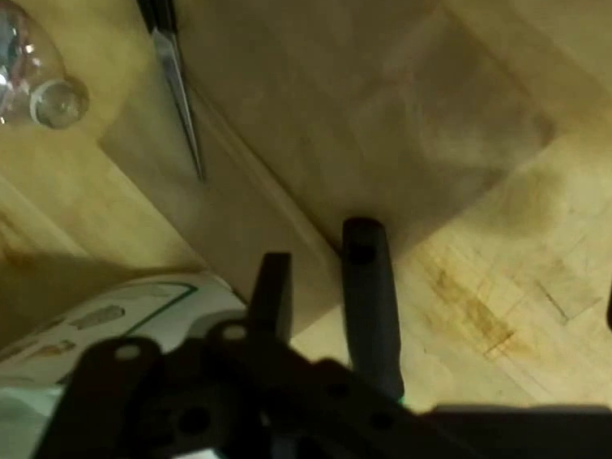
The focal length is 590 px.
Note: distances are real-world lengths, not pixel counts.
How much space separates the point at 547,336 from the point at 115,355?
243 millimetres

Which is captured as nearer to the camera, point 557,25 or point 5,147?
point 557,25

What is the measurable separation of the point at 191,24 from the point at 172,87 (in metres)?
0.04

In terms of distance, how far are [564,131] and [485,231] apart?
0.06m

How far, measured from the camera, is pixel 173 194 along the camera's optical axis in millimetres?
359

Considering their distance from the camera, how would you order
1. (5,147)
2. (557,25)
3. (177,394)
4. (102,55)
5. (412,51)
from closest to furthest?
(177,394), (557,25), (412,51), (102,55), (5,147)

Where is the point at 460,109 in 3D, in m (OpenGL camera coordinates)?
(0.068, 0.053, -0.260)

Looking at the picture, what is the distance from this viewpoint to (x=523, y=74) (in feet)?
0.79

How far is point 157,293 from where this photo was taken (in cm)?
34.9

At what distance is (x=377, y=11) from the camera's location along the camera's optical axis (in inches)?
10.07

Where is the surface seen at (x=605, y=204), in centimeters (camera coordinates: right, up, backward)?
(13.0, 1.1, -25.1)

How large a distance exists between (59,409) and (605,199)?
231 millimetres

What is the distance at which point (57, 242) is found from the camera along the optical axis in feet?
1.43

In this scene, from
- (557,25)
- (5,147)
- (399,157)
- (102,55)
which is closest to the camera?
(557,25)

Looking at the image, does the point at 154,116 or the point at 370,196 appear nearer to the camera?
the point at 370,196

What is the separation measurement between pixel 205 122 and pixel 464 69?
0.14 meters

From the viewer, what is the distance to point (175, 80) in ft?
1.03

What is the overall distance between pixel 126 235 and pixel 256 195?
11.4 centimetres

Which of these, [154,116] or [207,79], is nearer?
[207,79]

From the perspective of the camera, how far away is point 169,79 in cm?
31.6

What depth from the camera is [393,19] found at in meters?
0.25

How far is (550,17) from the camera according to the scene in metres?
0.23

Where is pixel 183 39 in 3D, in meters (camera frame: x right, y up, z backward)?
(-0.063, 0.098, -0.306)
